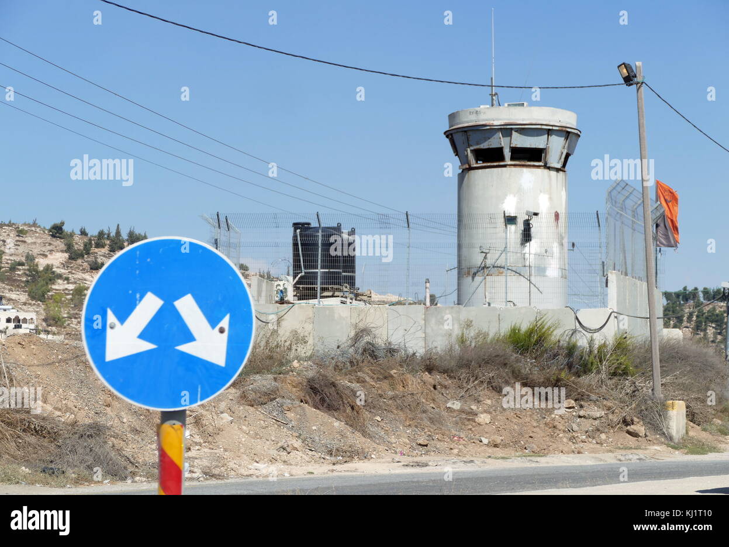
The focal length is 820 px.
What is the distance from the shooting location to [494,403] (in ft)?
59.5

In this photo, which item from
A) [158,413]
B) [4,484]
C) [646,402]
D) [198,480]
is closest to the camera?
[4,484]

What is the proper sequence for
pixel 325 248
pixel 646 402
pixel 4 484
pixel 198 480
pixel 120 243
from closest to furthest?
pixel 4 484 < pixel 198 480 < pixel 646 402 < pixel 325 248 < pixel 120 243

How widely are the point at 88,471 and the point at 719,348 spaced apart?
20301mm

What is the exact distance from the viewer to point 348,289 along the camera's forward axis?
21.5m

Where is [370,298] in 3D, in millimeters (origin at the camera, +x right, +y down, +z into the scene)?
(173, 676, 22016)

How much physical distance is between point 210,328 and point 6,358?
12.1m

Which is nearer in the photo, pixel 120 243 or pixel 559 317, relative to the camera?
pixel 559 317

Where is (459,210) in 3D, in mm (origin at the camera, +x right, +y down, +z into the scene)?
(2835, -1890, 24527)

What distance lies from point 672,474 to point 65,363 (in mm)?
10591

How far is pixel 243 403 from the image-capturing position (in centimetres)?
1555

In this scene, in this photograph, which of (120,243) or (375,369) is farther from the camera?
(120,243)

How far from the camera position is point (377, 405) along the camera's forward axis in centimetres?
1672

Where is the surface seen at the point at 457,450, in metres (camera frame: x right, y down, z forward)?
(1.79, 3.40, 15.76)

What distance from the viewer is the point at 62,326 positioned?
41.6m

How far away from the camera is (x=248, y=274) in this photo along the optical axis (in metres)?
23.3

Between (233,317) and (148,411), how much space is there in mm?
11813

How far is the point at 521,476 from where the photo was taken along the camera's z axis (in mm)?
12025

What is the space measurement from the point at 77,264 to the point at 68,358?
51.6m

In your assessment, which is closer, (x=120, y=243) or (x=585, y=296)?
(x=585, y=296)

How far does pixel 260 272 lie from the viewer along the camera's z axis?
876 inches
